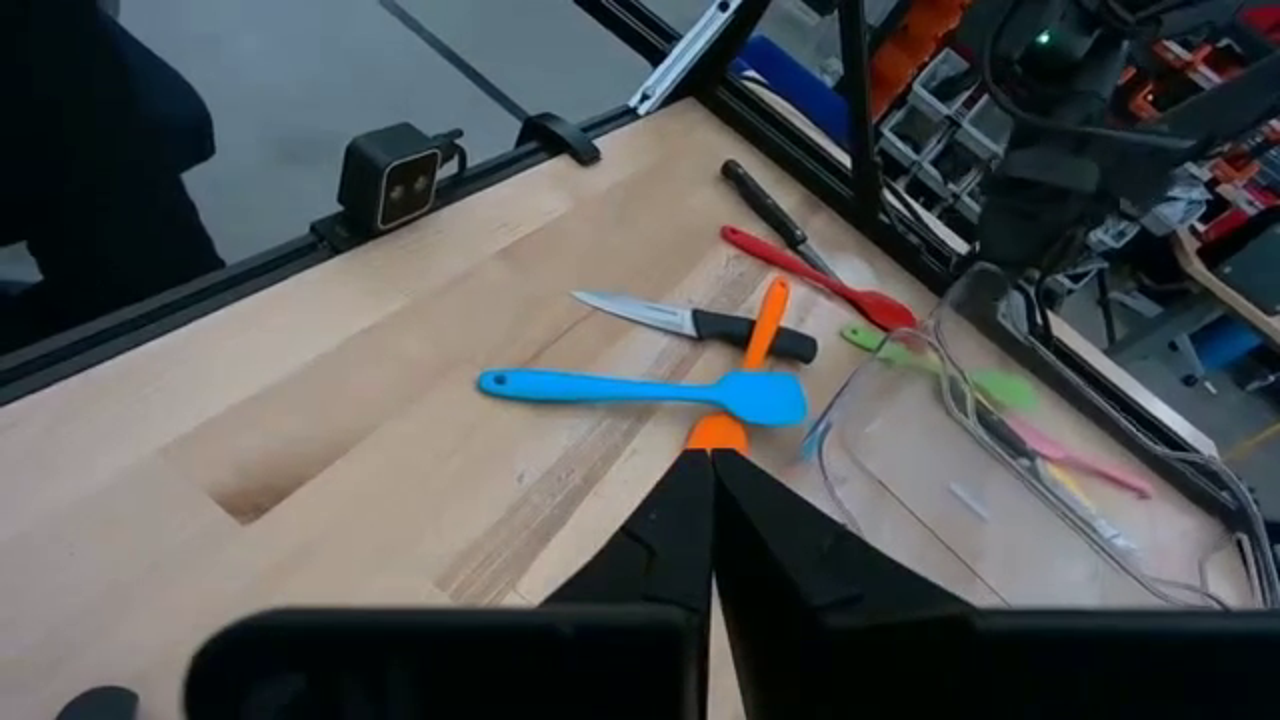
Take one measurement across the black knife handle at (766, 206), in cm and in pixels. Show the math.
True size ~ 10.9 cm
Edges: (724, 163), (803, 245)
Size in pixels = sqrt((803 - 724)**2 + (245 - 163)**2) = 114 px
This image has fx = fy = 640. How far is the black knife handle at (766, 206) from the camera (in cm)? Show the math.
Depth = focal length * true size / size in pixels = 640 * 10.9 / 114 = 61.2 cm
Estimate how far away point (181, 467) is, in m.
0.248
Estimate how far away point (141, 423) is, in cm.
25.0
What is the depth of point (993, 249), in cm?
48.9
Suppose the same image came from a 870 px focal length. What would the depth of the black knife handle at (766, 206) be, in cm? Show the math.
Depth = focal length * true size / size in pixels = 870 * 10.9 / 114 = 83.2 cm
